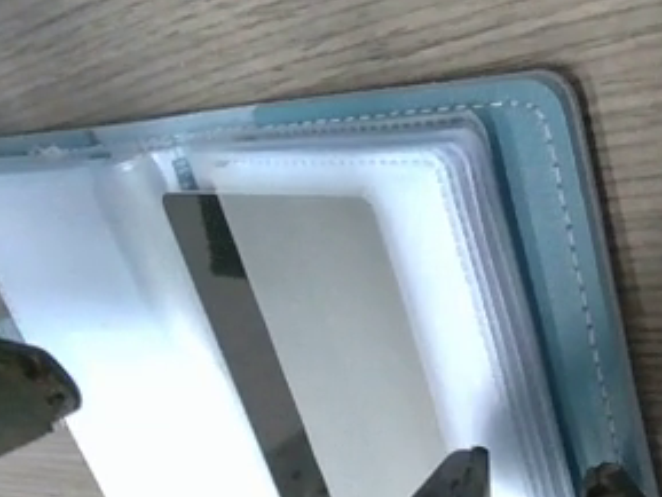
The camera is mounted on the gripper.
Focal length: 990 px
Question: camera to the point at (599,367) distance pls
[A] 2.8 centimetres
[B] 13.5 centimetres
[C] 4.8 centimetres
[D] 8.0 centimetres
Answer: B

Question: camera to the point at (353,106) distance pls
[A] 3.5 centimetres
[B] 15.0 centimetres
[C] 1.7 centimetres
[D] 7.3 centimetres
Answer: B

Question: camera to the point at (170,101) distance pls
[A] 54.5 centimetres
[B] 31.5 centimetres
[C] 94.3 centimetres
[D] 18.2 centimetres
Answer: D

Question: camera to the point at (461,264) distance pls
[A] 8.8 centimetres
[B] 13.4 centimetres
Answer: B

